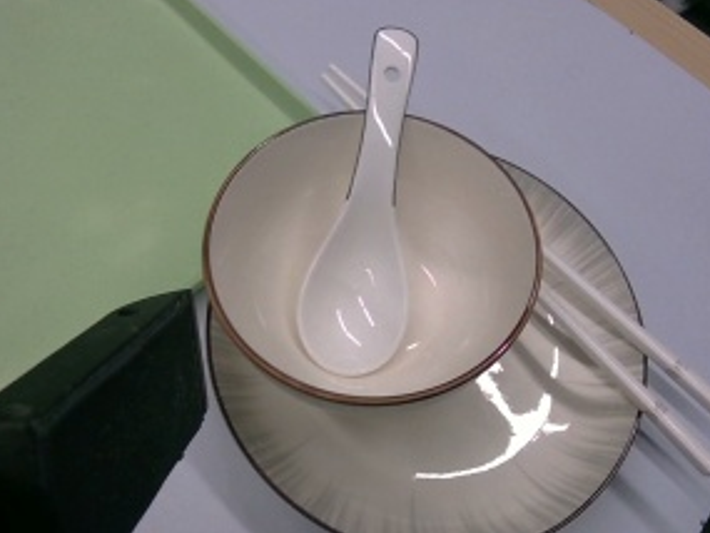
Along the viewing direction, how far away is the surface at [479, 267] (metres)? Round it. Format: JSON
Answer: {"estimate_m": 0.22}
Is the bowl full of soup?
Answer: No, there is no soup in the bowl.
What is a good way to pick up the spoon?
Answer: Grip it gently by the handle
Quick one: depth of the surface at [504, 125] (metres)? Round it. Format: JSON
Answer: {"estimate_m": 0.31}
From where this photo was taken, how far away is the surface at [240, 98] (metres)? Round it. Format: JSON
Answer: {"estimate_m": 0.30}
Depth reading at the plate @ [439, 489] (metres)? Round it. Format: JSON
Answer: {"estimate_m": 0.21}
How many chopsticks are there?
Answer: Two chopsticks
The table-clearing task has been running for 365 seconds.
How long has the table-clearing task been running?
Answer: It has been running for 365 seconds.
